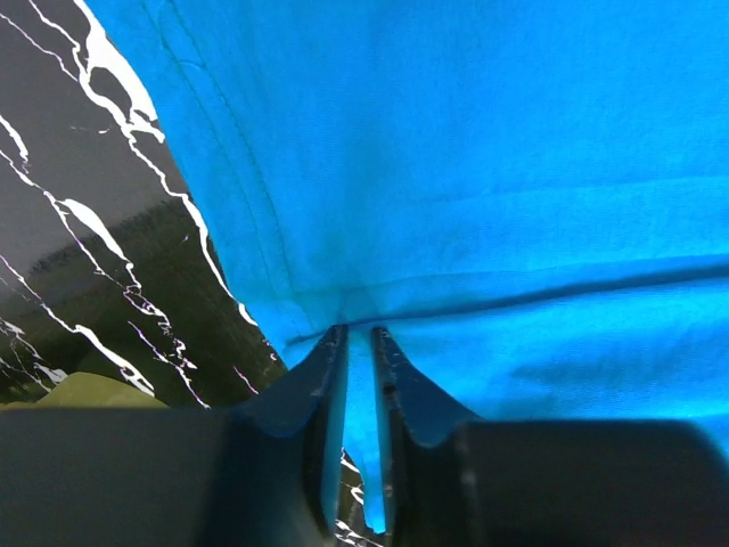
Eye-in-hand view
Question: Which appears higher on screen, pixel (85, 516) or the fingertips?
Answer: The fingertips.

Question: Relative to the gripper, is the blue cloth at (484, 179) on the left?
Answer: No.

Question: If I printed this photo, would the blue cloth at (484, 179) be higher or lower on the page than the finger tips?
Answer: Higher.

